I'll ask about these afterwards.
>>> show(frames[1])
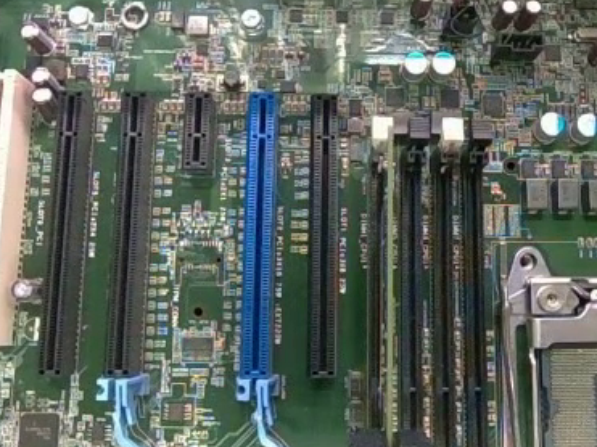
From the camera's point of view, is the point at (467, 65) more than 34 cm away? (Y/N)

N

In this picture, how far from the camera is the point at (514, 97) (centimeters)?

21.4

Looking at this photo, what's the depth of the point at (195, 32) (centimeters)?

22.3

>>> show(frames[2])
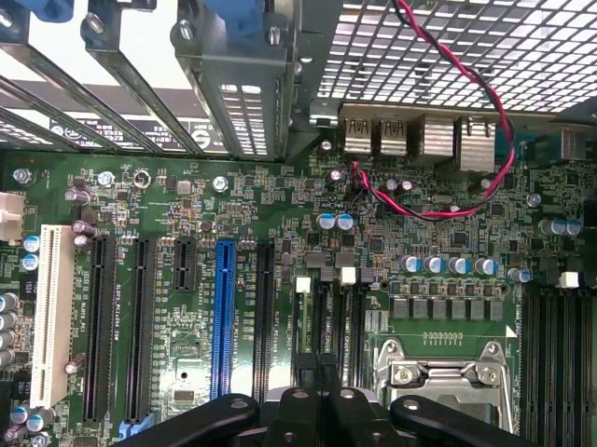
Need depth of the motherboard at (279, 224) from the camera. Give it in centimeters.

19.5

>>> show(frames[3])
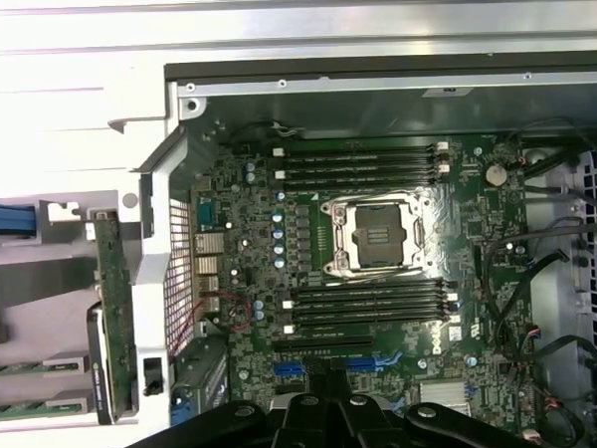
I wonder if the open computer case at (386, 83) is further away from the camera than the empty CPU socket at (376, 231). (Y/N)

N

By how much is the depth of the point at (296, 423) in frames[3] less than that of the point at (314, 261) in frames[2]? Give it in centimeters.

9.4

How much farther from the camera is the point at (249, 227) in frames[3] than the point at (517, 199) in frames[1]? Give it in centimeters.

15.2

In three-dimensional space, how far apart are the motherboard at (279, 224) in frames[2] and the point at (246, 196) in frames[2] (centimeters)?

2.2

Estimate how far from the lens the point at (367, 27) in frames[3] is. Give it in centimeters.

38.6

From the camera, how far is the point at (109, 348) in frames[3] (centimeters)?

29.6

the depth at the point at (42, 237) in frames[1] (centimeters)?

21.5

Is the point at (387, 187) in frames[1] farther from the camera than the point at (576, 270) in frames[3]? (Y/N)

N

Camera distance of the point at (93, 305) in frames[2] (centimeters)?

18.2

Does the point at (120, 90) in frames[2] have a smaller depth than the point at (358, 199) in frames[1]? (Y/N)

Y

